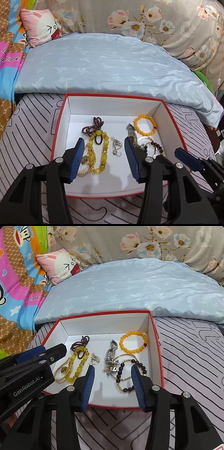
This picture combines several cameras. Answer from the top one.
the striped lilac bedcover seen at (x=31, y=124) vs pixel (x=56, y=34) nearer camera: The striped lilac bedcover seen at (x=31, y=124)
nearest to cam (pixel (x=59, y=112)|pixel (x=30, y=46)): Pixel (x=59, y=112)
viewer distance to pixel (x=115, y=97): 224 millimeters
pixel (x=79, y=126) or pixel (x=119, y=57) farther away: Pixel (x=119, y=57)
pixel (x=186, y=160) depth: 119 millimeters
